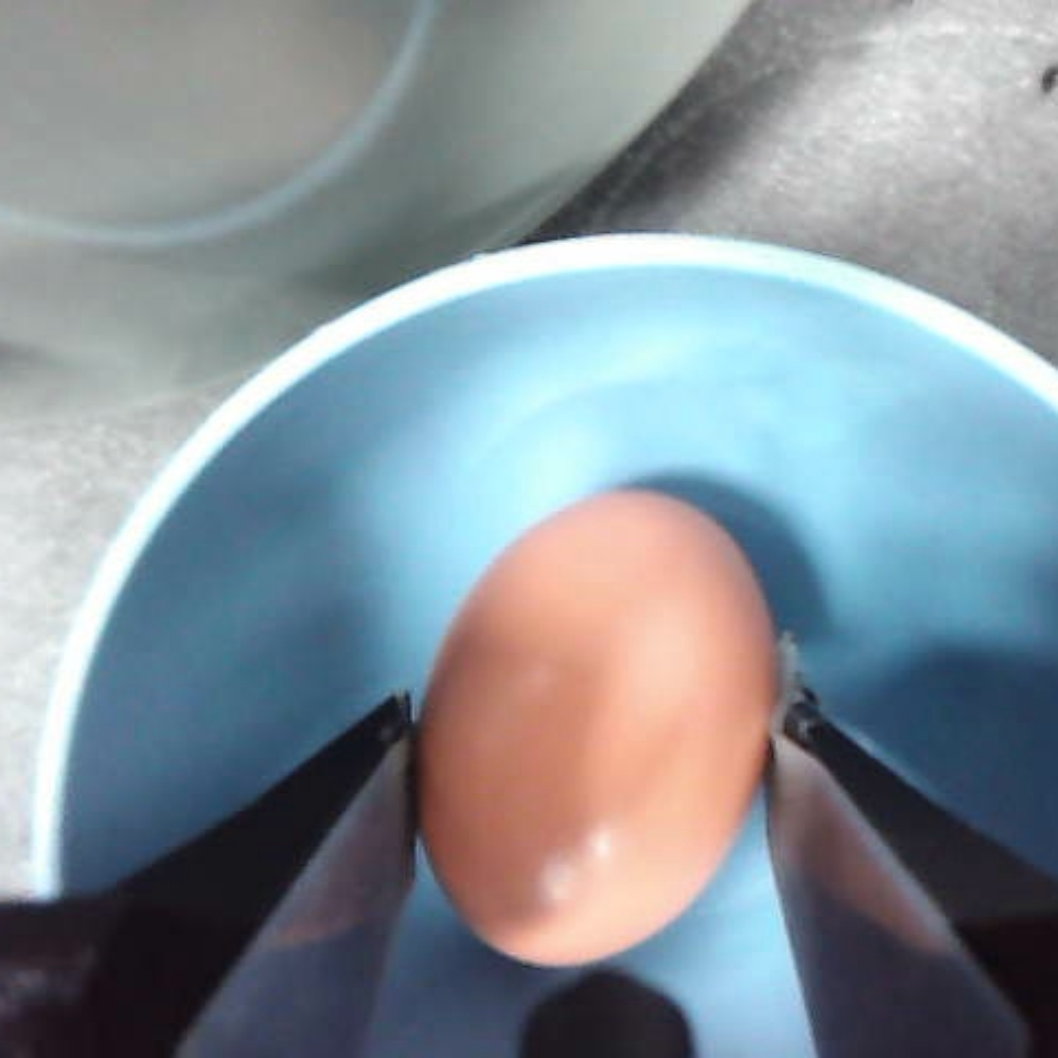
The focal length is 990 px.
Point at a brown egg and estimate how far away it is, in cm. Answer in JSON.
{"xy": [602, 688], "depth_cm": 11.1}
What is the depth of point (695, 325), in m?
0.106
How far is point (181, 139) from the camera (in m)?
0.079
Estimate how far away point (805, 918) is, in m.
0.110
